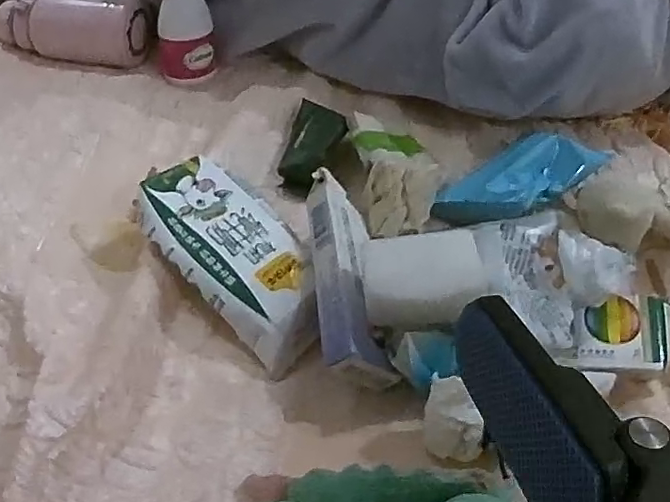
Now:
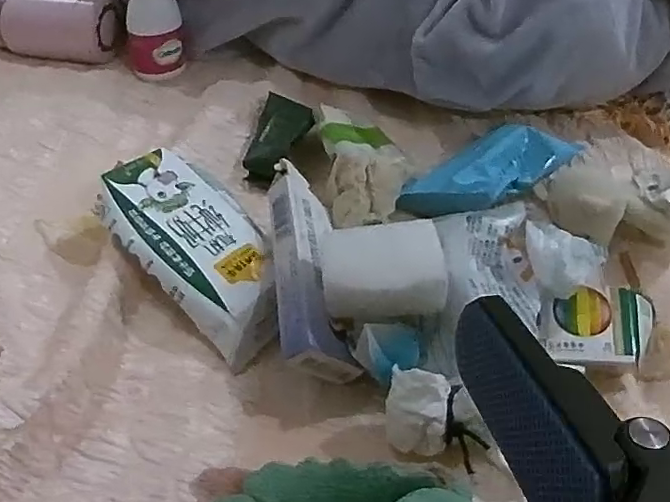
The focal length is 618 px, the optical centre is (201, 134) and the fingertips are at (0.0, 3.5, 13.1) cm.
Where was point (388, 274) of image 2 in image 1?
[426, 283]
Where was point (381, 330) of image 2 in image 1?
[420, 338]
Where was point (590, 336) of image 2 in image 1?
[620, 343]
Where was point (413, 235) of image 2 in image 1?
[451, 244]
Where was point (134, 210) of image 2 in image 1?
[173, 218]
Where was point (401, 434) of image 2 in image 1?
[439, 440]
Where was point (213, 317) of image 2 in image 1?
[254, 324]
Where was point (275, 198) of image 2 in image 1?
[314, 206]
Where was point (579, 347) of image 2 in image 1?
[610, 354]
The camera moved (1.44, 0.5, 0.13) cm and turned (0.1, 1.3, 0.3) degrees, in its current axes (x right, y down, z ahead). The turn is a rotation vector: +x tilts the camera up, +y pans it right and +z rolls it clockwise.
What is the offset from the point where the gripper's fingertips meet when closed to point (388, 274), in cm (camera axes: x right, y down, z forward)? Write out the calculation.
In image 1: (426, 283)
Lens distortion: too large to triangulate
Estimated depth ≈ 26.8 cm
Right of the camera ≈ 8.6 cm
Down from the camera ≈ 6.4 cm
Offset = (right, down, depth) - fingertips = (8.6, 6.4, 26.8) - (0.0, 3.5, 13.1) = (8.6, 2.9, 13.7) cm
Between the fingers? no
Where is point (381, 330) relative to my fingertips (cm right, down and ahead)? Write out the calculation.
In image 1: (420, 338)
Lens distortion: too large to triangulate
Estimated depth ≈ 26.7 cm
Right of the camera ≈ 8.3 cm
Down from the camera ≈ 9.1 cm
Offset = (right, down, depth) - fingertips = (8.3, 9.1, 26.7) - (0.0, 3.5, 13.1) = (8.3, 5.6, 13.6) cm
Between the fingers? no
